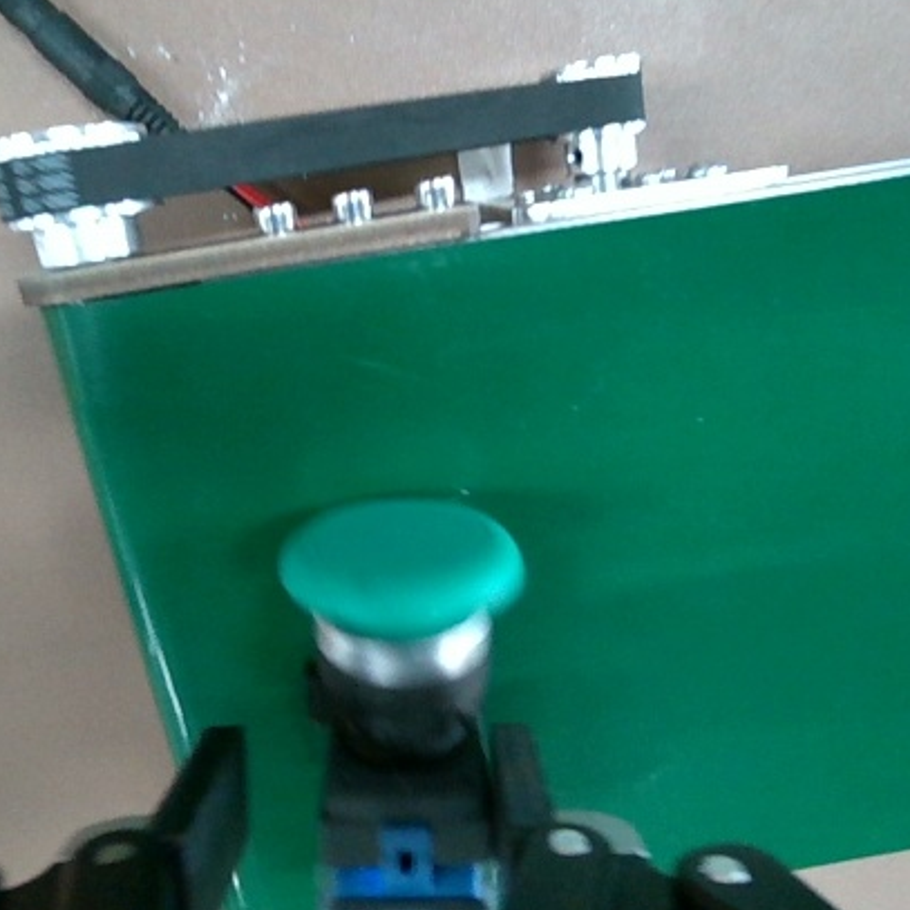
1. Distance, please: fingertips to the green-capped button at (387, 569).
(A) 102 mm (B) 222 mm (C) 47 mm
C
